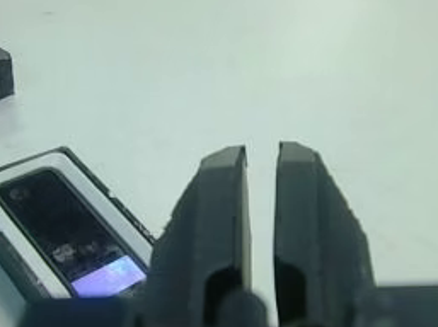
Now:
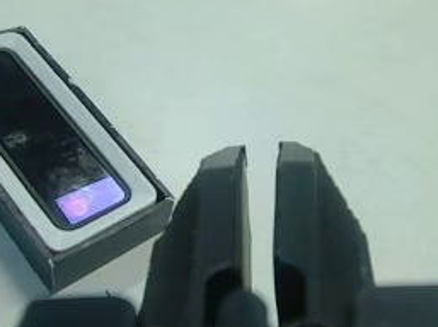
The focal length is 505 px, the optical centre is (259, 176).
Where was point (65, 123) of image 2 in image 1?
[107, 234]
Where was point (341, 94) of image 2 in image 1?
[355, 183]
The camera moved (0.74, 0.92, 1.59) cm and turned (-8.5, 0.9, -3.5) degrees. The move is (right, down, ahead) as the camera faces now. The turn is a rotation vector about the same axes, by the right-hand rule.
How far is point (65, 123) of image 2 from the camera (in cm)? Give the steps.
Same point in image 1: (107, 234)
Lens distortion: small
Without the rotation = (107, 234) rotated by (8.5, -0.9, 3.5) degrees = (98, 149)
Shift in x = 98 - 65 = 33 px
Pixels from centre = 98 - 259 = -161 px
Depth = (focal length * move right - pixels from centre * move ahead) / shift = (505 * 0.74 - (-161) * 1.59) / 33 = (373.7 - (-255.99)) / 33 = 629.69 / 33 = 19.1 cm
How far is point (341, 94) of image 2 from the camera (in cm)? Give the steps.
Same point in image 1: (355, 183)
Lens distortion: small
Without the rotation = (355, 183) rotated by (8.5, -0.9, 3.5) degrees = (349, 113)
Shift in y = 113 - 94 = 19 px
Pixels from centre = 113 - 176 = -63 px
Depth = (focal length * move down - pixels from centre * move ahead) / shift = (505 * 0.92 - (-63) * 1.59) / 19 = (464.6 - (-100.17)) / 19 = 564.77 / 19 = 29.7 cm
